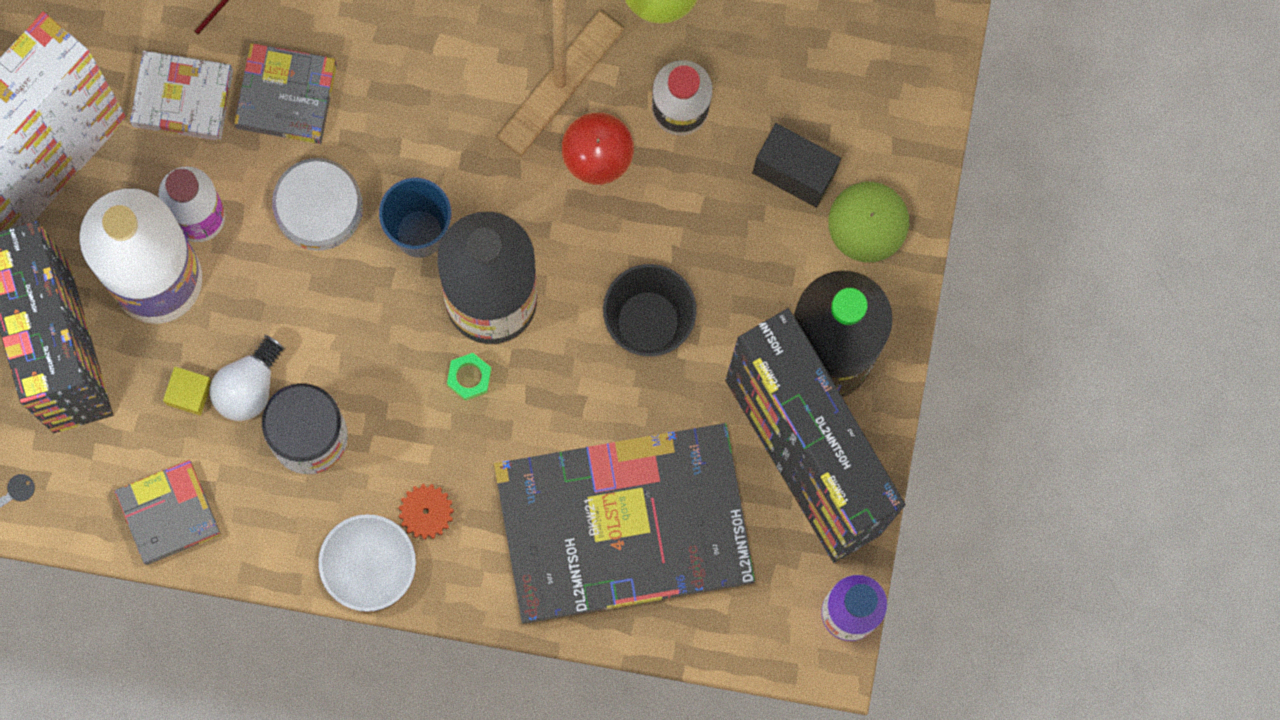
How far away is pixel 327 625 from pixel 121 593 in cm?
23.8

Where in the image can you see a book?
[624,523]

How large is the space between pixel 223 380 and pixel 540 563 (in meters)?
0.345

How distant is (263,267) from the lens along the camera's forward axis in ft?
12.314

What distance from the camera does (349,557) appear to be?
3.712 meters

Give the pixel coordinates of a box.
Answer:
(181, 95)

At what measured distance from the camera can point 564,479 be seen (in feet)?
12.149

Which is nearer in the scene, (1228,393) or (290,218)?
(290,218)

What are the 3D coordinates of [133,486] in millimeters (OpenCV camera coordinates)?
(-478, 119, 3694)

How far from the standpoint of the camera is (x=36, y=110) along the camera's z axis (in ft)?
11.386

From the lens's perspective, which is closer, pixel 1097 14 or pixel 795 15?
pixel 795 15

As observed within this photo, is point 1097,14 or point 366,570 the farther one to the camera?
point 1097,14

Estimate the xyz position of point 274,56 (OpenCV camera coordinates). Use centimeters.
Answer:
(-35.0, -29.1, 375.3)

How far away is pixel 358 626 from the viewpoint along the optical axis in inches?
176.26

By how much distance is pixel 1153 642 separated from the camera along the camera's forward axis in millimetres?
4490

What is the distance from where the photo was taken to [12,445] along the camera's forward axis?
12.222 ft

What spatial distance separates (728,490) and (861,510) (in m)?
0.290

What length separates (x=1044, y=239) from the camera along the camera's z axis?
4553 millimetres

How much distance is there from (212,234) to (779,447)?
1.926 ft
